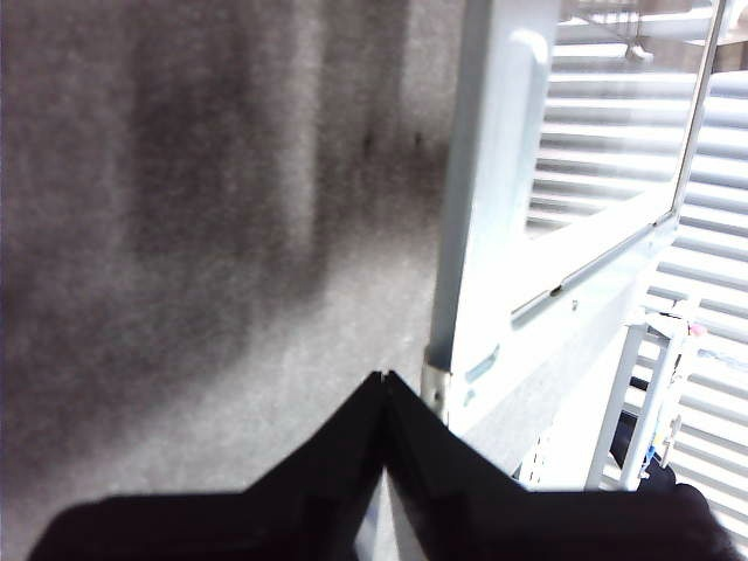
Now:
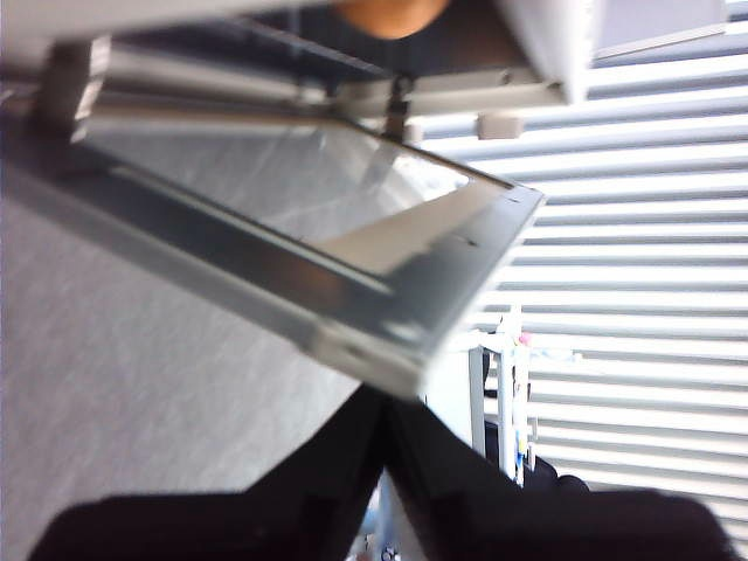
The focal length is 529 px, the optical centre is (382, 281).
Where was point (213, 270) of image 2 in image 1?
moved
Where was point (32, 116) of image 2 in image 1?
out of view
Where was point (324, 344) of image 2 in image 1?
moved
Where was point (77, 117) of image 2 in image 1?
out of view
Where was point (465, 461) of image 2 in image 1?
on the gripper
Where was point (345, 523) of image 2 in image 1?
on the gripper
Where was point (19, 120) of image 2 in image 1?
out of view
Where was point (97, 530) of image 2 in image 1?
on the gripper
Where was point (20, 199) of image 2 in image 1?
out of view
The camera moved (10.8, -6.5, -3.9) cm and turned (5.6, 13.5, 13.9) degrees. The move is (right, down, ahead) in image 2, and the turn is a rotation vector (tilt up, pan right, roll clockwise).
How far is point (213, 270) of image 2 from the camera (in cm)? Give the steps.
Match in image 1: it moved, so can't triangulate
Estimated depth ≈ 11.4 cm
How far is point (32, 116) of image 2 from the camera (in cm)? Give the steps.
Match in image 1: out of view, so can't triangulate
Estimated depth ≈ 16.9 cm
